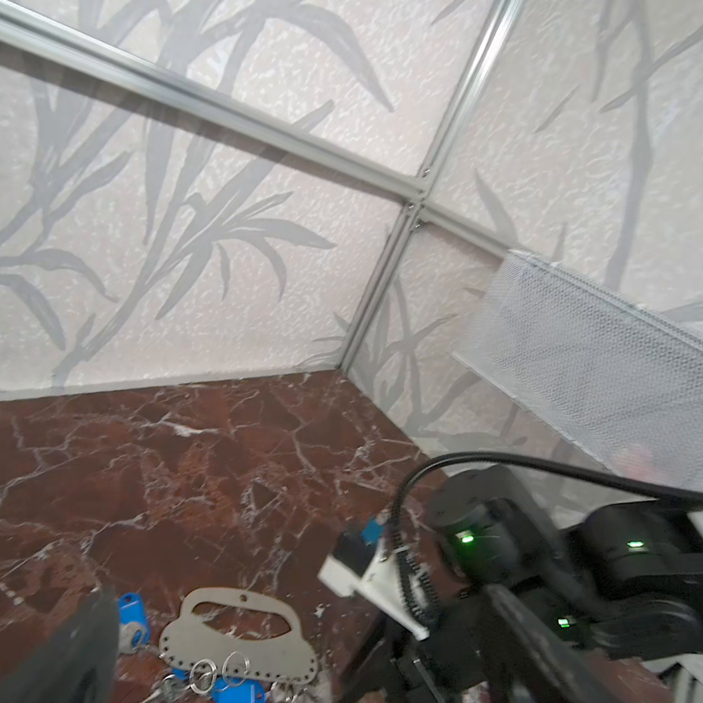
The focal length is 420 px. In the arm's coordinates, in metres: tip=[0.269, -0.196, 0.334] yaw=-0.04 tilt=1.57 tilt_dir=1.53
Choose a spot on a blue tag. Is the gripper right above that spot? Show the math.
Blue tag: at (245, 695)
Where the gripper would land: below the picture
Offset right in the picture ≈ 0.069 m
Offset up in the picture ≈ 0.153 m
Picture right, in the arm's axes = (cos(yaw), sin(yaw)) = (cos(-0.04), sin(-0.04)) = (0.999, -0.040)
Picture up, in the arm's axes = (-sin(yaw), cos(yaw)) = (0.040, 0.999)
Move = offset right * picture right + offset up * picture up = 0.069 * (0.999, -0.040) + 0.153 * (0.040, 0.999) = (0.075, 0.150) m
Target = tip + move = (0.269, -0.196) + (0.075, 0.150) = (0.344, -0.046) m
Distance to move = sqrt(0.075^2 + 0.150^2) = 0.168 m
Lined up (within 0.02 m)? 0.168 >= 0.02, so no
